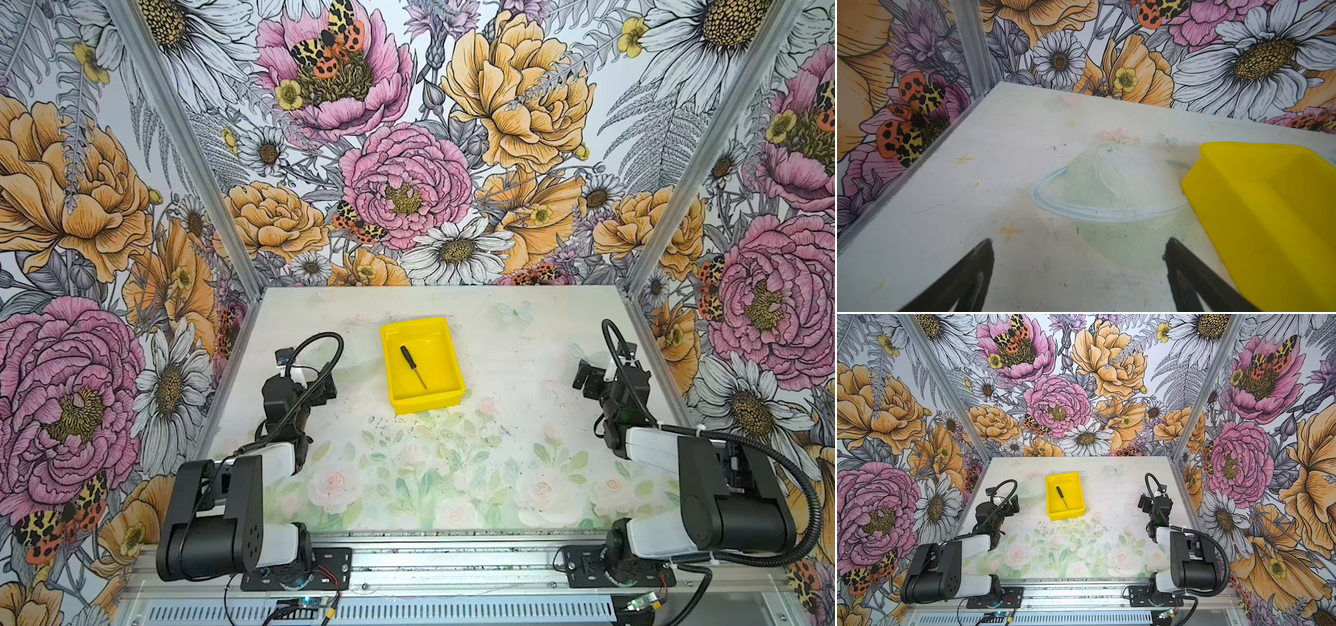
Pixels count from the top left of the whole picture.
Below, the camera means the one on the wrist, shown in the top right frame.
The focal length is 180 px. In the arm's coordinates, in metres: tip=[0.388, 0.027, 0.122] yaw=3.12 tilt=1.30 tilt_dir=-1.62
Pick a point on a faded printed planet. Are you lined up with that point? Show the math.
Faded printed planet: at (1109, 189)
Spot straight below the gripper: (1067, 299)
Error right in the picture ≈ 0.057 m
Error up in the picture ≈ 0.122 m
Picture right, in the arm's axes = (cos(yaw), sin(yaw)) = (cos(3.12), sin(3.12)) = (-1.000, 0.022)
Picture up, in the arm's axes = (-sin(yaw), cos(yaw)) = (-0.022, -1.000)
Move = error right · picture right + error up · picture up = 0.057 · (-1.000, 0.022) + 0.122 · (-0.022, -1.000) = (-0.060, -0.121) m
Target = tip + move = (0.388, 0.027) + (-0.060, -0.121) = (0.328, -0.094) m
Distance to move = √((-0.060)² + (-0.121)²) = 0.135 m
Lined up (within 0.02 m)? 0.135 ≥ 0.02, so no
